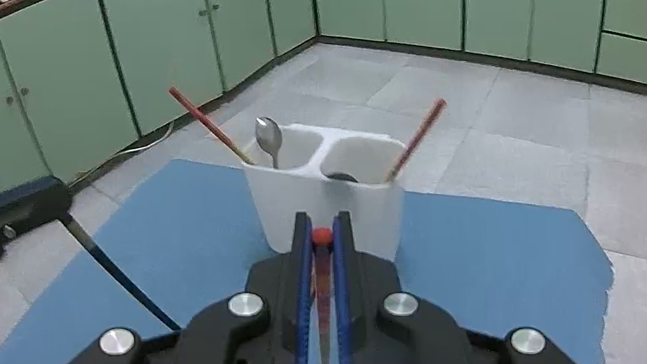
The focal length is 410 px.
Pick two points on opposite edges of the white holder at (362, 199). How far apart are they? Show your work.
Real span ≈ 14.1 cm
Edges: (249, 185), (402, 196)
Apparent span = √((402 - 249)² + (196 - 185)²) = 153 px
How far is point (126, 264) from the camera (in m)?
0.431
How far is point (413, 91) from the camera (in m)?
1.879
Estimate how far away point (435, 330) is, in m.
0.068
